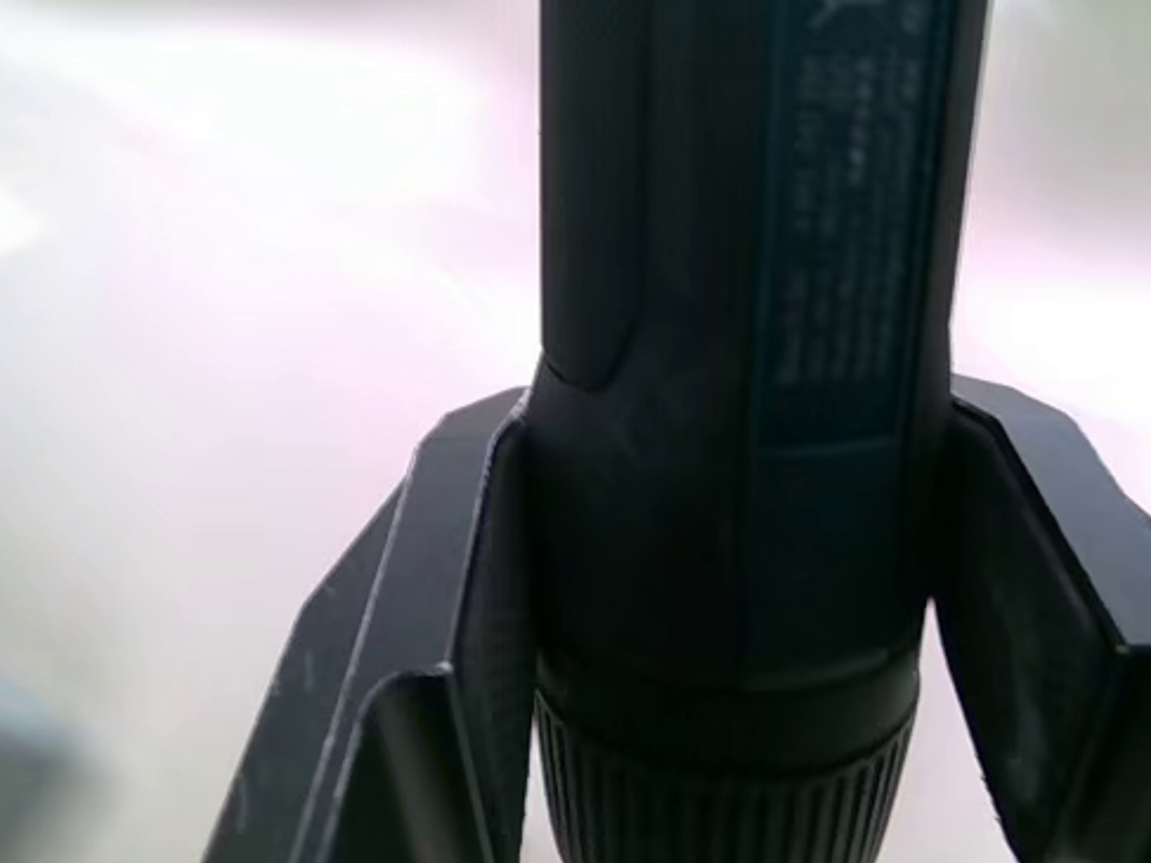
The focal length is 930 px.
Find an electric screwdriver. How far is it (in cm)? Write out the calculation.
Position in the image: (719, 748)
Opposite edges: (544, 349), (948, 360)
Span in the image = sqrt((948 - 544)**2 + (360 - 349)**2) = 404 px
Real span ~ 3.2 cm
Distance = focal length * real span / span in the image = 930 * 3.2 / 404 = 7.4 cm
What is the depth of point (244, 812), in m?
0.054
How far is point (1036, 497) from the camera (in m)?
0.067
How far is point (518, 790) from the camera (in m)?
0.074
